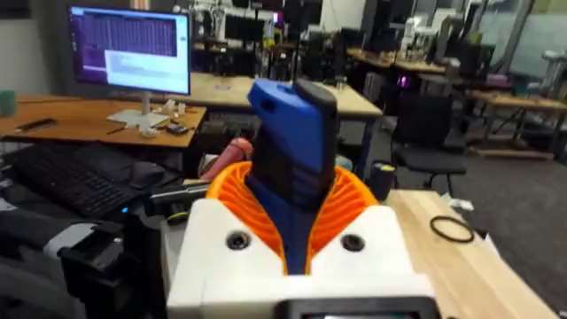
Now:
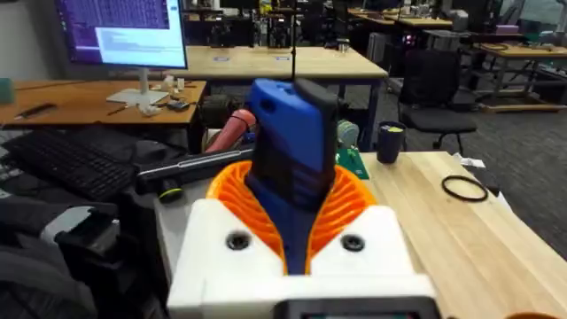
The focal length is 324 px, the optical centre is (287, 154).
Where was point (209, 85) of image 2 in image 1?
[208, 112]
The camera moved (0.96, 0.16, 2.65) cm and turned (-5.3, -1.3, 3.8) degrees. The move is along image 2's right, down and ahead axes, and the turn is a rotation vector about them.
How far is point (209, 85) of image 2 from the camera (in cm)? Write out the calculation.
In image 1: (208, 112)
Lens distortion: small
Without the rotation = (208, 112) rotated by (5.3, 1.3, -3.8) degrees = (211, 87)
Parallax in x = 211 − 209 = 2 px, too small to triangulate
Estimated depth ≈ 191.5 cm
